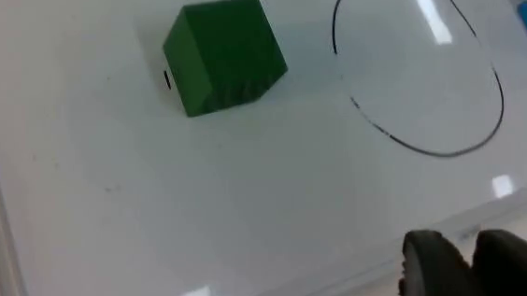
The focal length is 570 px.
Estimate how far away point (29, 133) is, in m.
0.318
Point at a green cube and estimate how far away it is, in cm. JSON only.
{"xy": [223, 55], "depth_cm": 31.7}
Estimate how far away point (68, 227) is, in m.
0.306
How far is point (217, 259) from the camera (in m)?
0.327
